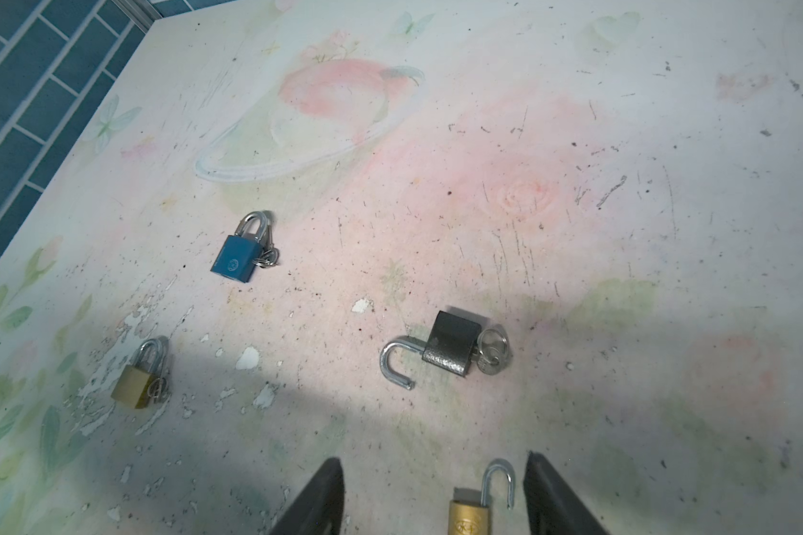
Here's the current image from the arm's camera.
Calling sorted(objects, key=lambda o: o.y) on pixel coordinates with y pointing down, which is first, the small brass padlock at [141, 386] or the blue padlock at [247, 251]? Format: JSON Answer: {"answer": "the blue padlock"}
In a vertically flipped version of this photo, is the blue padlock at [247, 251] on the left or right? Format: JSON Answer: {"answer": "left"}
